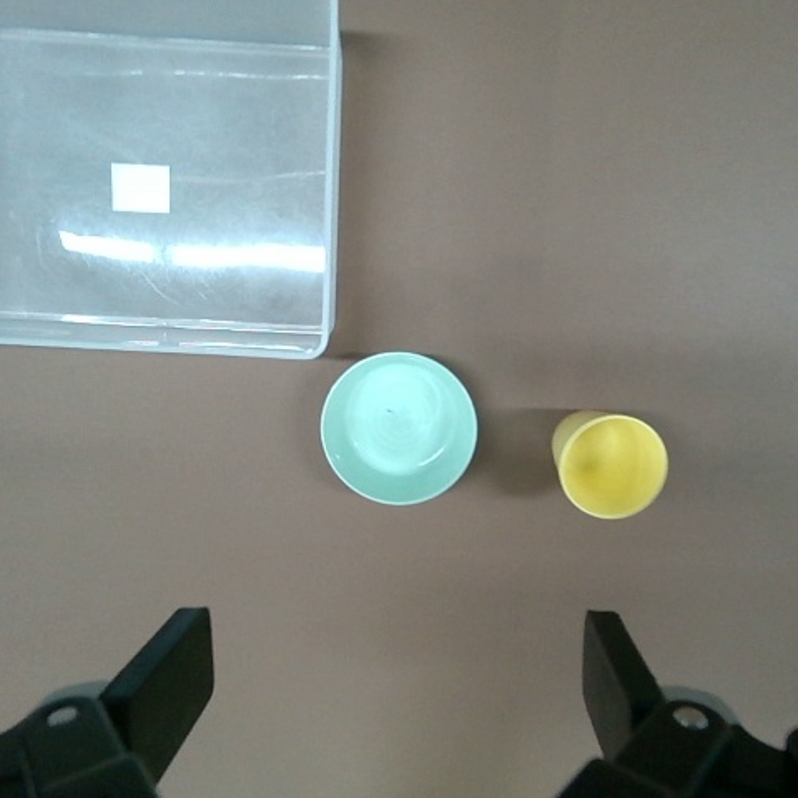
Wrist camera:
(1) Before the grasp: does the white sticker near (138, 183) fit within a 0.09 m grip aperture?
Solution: yes
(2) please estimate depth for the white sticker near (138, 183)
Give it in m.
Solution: 0.498
